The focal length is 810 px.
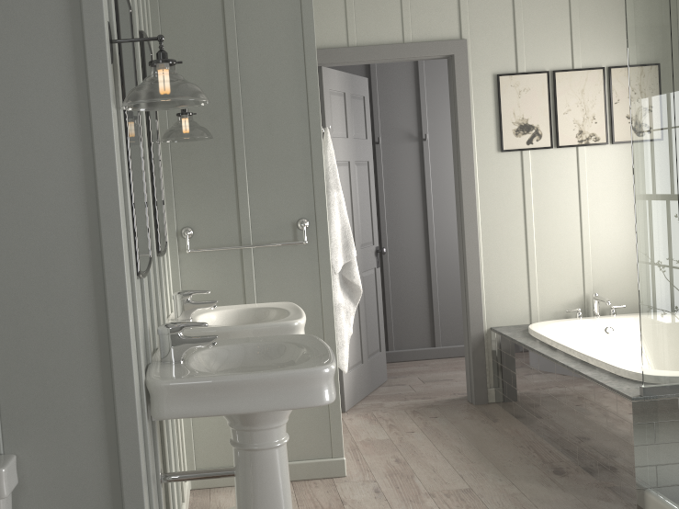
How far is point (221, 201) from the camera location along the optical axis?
3.76 metres

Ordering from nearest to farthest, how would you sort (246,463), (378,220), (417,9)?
(246,463)
(417,9)
(378,220)

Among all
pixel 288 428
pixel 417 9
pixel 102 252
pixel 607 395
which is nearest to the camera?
pixel 102 252

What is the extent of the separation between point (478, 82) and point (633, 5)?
1.74 metres

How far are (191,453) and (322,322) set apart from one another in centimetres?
88

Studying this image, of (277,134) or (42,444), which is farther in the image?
(277,134)

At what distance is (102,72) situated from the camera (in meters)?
1.94

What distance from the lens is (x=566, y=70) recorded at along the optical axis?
5.00 metres

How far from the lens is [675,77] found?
299 cm

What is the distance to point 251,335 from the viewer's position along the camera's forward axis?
302 cm

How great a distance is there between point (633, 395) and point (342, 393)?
1978 millimetres

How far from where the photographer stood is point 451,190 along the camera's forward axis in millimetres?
6316

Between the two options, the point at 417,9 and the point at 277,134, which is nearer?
the point at 277,134

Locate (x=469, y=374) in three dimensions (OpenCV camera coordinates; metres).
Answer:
(0.78, 0.73, 5.09)

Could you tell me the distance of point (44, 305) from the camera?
77.5 inches

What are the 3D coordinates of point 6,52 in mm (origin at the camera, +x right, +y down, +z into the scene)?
(-813, -495, 1909)

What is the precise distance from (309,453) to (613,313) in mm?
2217

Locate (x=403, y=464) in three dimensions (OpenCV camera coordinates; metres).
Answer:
(0.31, 1.03, 4.08)

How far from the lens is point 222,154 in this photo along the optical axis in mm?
3741

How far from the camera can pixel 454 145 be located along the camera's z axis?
5000 mm

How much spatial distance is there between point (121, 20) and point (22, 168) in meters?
0.57

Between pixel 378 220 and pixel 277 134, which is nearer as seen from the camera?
pixel 277 134

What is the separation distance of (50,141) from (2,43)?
0.26 metres
